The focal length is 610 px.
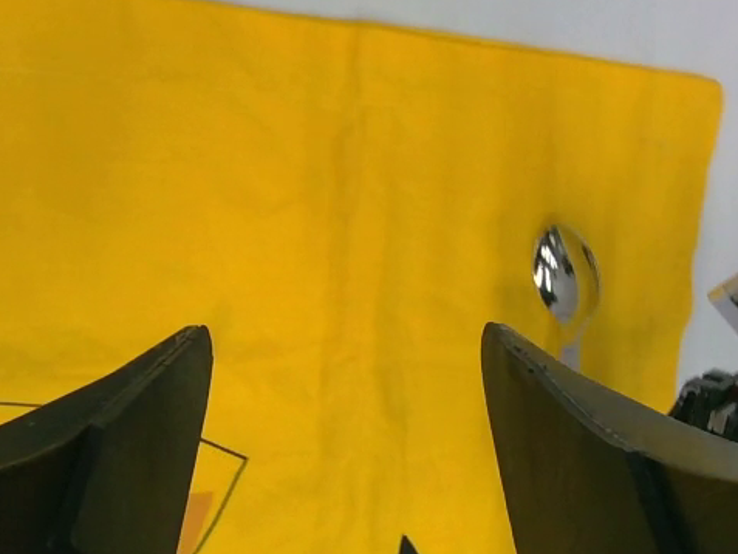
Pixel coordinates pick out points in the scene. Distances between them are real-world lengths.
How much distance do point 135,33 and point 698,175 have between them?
37.8 centimetres

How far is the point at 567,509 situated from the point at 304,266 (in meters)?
0.25

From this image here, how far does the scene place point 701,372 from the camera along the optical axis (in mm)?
472

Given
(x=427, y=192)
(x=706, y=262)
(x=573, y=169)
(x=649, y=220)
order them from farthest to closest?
1. (x=706, y=262)
2. (x=649, y=220)
3. (x=573, y=169)
4. (x=427, y=192)

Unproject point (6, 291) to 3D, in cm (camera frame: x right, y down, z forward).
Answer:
(-17.5, 0.7, 28.2)

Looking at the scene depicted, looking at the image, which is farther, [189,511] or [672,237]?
[672,237]

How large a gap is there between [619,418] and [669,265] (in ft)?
1.29

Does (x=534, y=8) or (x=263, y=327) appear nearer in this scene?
(x=263, y=327)

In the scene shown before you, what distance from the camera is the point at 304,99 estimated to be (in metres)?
0.32

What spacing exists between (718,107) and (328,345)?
0.32 m

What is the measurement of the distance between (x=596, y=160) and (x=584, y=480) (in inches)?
13.66

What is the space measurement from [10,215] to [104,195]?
4.4 cm

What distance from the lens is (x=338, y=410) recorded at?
1.186ft

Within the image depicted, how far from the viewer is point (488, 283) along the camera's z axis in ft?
1.26

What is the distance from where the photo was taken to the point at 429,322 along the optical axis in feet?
1.22

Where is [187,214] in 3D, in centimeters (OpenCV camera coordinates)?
(-9.3, -3.2, 30.7)

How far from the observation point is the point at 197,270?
0.31m

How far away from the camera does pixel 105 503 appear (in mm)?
85

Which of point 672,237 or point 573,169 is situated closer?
point 573,169

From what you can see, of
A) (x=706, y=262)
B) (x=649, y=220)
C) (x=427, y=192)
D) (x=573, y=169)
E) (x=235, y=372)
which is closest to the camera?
(x=235, y=372)

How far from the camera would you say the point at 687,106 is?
1.363 feet

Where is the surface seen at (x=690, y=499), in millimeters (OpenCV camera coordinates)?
(31, 21, 60)

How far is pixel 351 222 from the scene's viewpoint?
34.1cm
